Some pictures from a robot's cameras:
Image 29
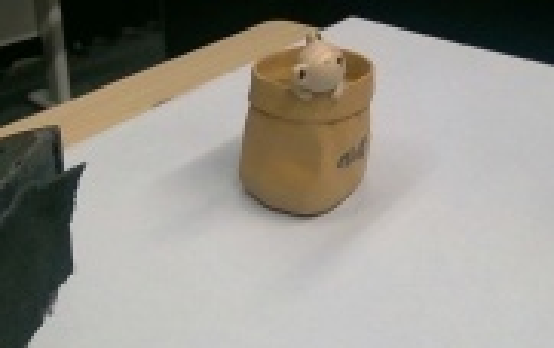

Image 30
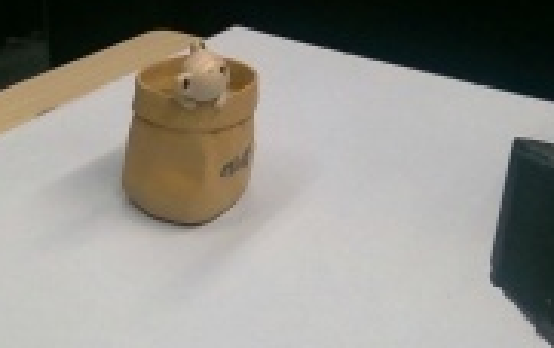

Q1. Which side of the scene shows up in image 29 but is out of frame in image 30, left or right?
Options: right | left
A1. left

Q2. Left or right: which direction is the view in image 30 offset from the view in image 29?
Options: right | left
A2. right

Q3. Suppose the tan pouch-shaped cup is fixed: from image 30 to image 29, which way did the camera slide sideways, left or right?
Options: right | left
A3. left

